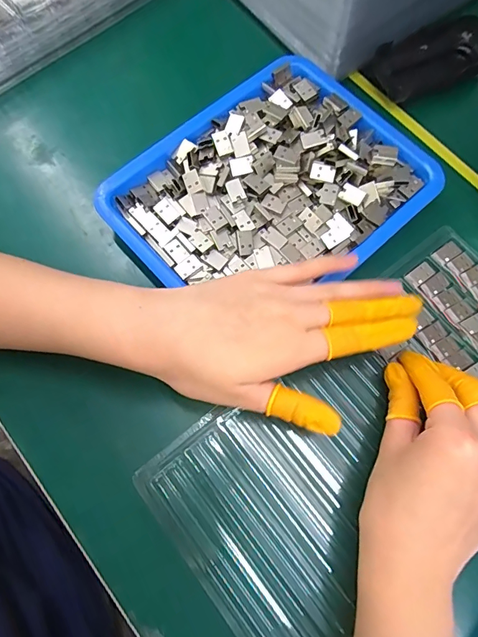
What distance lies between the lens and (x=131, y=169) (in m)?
0.320

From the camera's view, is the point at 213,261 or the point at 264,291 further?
the point at 213,261

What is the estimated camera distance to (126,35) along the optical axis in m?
0.395

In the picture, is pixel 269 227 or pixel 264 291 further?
pixel 269 227

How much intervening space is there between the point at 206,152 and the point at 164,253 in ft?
0.283

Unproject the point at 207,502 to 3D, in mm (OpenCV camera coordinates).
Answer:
(-20, 120, 275)

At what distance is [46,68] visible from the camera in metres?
0.382

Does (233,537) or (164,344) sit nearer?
(164,344)

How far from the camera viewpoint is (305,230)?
0.319m

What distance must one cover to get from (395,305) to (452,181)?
6.28 inches

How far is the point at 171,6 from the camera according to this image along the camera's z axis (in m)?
0.406

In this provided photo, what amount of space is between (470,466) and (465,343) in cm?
11.7

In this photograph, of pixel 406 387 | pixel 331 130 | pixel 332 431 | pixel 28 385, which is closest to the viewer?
pixel 332 431

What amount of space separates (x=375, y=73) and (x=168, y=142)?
0.193 metres

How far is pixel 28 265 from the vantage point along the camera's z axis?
0.870ft

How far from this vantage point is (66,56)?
38.6cm

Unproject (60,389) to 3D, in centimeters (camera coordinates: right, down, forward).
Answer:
(-12.4, 4.9, 29.4)

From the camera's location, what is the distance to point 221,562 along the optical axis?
0.881 feet

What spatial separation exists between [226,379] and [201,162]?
0.575 ft

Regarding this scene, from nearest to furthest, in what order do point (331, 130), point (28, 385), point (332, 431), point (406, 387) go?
point (332, 431) → point (406, 387) → point (28, 385) → point (331, 130)

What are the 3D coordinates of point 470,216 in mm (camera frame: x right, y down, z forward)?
(195, -85, 356)

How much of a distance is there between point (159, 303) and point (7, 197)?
0.616 feet

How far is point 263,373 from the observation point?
243 mm
